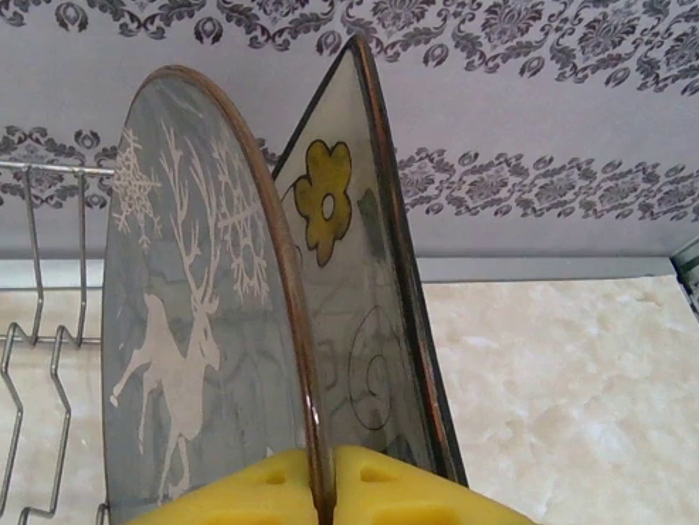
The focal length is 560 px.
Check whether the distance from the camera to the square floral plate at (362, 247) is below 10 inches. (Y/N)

Y

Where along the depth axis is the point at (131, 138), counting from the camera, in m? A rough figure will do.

0.18 meters

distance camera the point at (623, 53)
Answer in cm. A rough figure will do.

32 centimeters

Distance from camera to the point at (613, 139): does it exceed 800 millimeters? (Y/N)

N

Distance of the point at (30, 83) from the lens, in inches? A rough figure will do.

10 inches

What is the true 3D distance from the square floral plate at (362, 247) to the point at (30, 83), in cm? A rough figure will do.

19 centimeters

